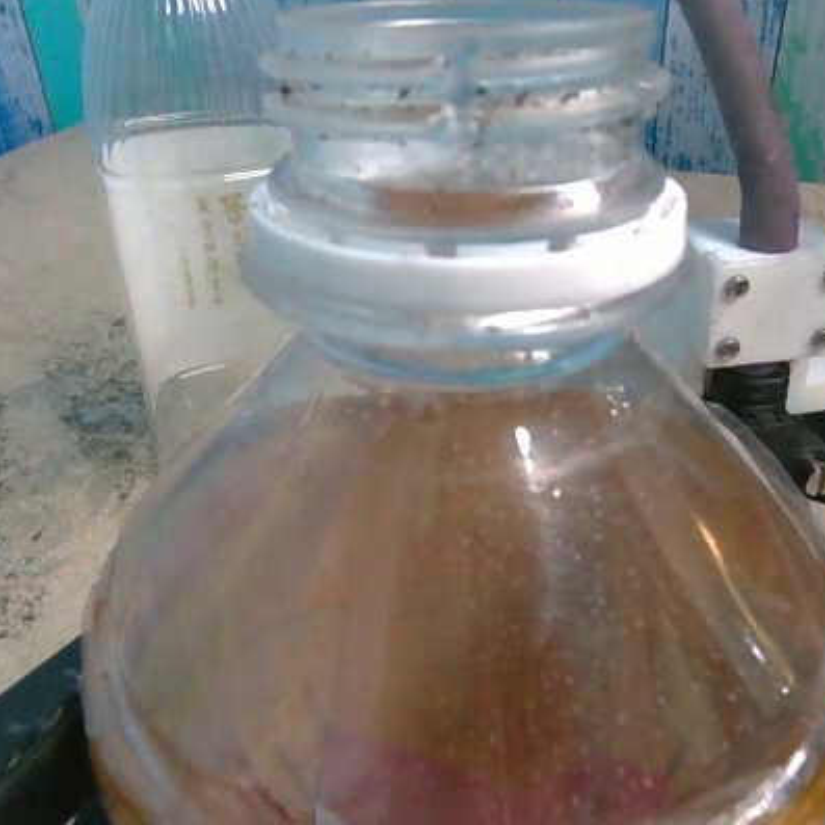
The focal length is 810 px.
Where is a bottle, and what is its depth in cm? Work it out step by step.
Position in the image: (181, 13)
Edge pixels: (97, 145), (274, 126)
Apparent size = sqrt((274 - 97)^2 + (145 - 126)^2) = 178 px
Physical size: about 4.6 cm
Depth = focal length * physical size / apparent size = 810 * 4.6 / 178 = 20.9 cm
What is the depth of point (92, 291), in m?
0.42
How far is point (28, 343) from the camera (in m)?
0.37
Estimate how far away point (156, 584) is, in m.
0.07
